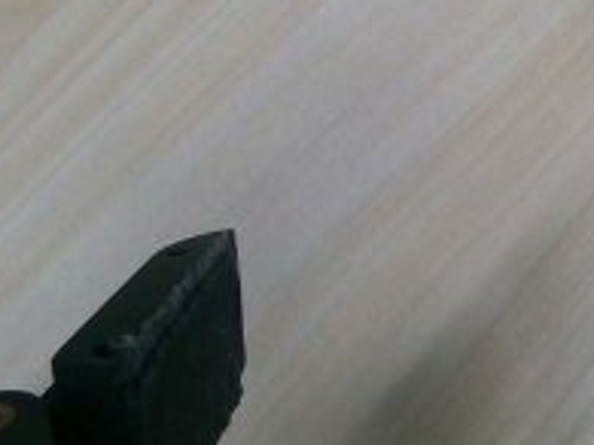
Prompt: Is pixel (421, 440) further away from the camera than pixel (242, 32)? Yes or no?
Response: No.

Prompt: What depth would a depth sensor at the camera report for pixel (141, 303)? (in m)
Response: About 0.081 metres.

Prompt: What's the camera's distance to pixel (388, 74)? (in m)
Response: About 0.161 metres.

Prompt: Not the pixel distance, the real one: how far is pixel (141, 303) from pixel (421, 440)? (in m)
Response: About 0.080 metres.

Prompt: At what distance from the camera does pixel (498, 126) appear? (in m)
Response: About 0.154 metres.

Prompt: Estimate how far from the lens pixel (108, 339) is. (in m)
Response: About 0.074 metres.

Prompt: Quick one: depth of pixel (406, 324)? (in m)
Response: About 0.143 metres.

